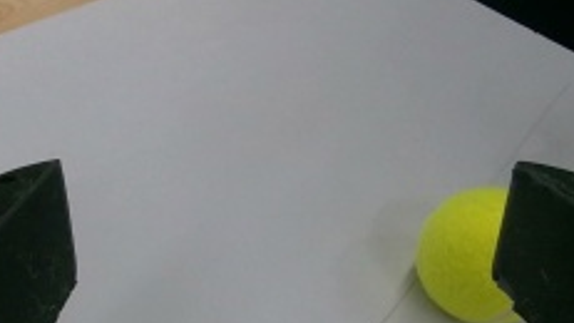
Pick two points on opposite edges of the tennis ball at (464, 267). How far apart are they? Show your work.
True span ≈ 5.9 cm
Opposite edges: (457, 195), (470, 321)
Span in the image = √((470 - 457)² + (321 - 195)²) = 127 px
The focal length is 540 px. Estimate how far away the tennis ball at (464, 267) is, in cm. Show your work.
Depth = focal length × true span / span in the image = 540 × 5.9 / 127 = 25.1 cm
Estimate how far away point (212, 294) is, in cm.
25.8
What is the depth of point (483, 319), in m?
0.250
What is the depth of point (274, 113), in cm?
35.3
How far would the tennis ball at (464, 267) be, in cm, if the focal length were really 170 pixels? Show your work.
Depth = focal length × true span / span in the image = 170 × 5.9 / 127 = 7.9 cm
